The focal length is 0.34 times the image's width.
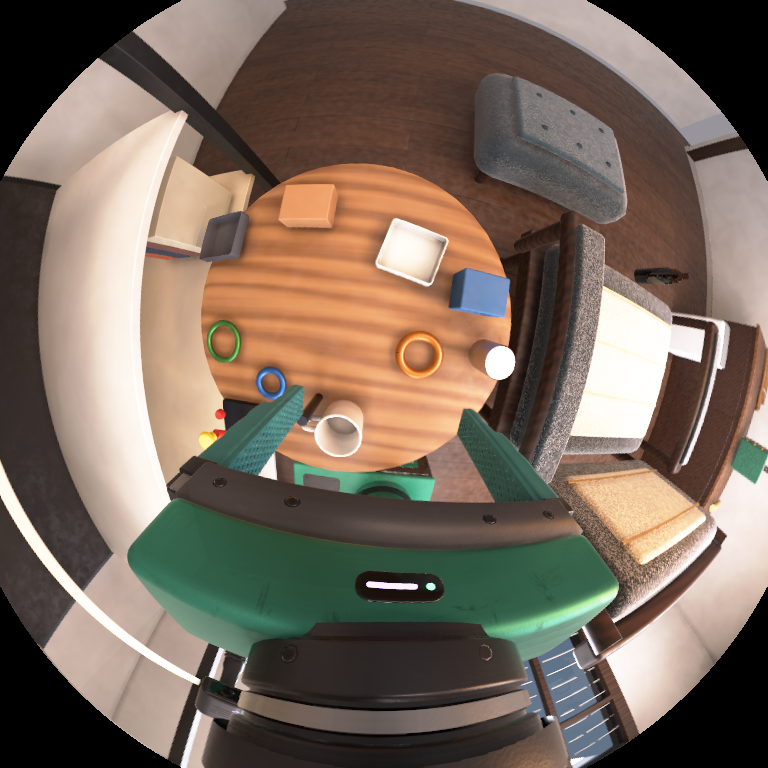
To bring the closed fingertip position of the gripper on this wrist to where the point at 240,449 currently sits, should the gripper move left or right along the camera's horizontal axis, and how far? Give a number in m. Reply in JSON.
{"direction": "left", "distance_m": 0.063}

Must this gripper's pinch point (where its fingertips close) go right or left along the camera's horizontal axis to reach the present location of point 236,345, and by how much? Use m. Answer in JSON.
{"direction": "left", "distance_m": 0.324}

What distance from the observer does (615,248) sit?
3.804 feet

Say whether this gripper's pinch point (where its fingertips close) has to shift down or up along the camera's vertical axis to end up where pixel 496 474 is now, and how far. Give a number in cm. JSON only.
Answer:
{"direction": "down", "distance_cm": 2.9}

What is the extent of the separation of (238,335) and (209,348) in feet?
0.29

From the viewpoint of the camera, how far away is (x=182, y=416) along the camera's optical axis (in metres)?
0.81

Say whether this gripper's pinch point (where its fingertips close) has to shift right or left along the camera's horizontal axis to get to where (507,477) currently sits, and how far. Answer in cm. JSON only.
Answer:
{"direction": "right", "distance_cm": 6.5}

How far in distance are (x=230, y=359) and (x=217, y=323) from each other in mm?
89

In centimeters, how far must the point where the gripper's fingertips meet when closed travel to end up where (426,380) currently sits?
35.4

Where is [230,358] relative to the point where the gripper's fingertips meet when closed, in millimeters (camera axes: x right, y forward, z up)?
(-344, 309, 79)

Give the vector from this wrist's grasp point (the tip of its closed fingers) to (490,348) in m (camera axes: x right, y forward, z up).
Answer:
(0.194, 0.237, 0.086)

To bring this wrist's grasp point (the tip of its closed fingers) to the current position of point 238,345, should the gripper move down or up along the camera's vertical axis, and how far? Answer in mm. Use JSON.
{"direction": "up", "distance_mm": 107}

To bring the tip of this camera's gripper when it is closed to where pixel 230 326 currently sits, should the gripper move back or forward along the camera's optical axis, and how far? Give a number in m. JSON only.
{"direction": "forward", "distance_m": 0.290}

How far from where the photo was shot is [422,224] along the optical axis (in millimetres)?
460

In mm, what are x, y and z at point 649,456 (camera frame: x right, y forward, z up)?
(2596, 1535, -709)

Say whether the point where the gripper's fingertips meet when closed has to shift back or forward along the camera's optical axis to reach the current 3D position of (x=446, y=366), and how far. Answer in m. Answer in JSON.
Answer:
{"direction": "forward", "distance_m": 0.333}

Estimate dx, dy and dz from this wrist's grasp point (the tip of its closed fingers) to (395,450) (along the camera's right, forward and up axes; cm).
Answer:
(2.8, 38.6, -13.2)

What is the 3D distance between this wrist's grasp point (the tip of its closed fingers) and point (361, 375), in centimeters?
34.2

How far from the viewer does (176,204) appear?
387 millimetres

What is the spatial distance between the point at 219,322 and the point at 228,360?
89 millimetres
